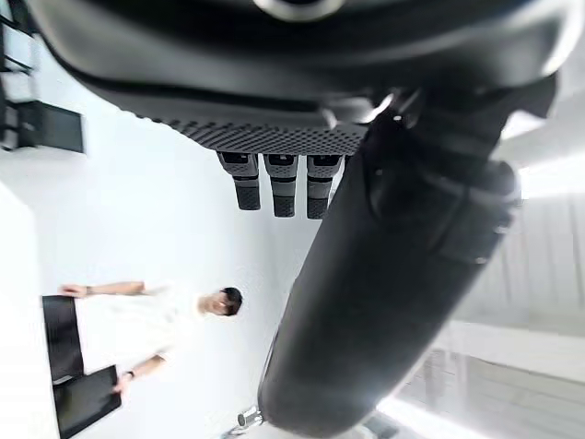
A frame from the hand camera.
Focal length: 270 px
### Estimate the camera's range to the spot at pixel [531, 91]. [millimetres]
45 millimetres or so.

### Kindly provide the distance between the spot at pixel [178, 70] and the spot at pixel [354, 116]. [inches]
I'd say 1.2 inches.

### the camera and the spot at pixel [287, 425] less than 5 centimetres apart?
no

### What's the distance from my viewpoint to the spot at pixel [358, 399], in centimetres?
Estimated at 7.3 centimetres.

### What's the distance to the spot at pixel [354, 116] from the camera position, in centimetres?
5.3 centimetres.

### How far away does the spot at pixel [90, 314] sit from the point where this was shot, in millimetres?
Roughly 1385 millimetres from the viewpoint.

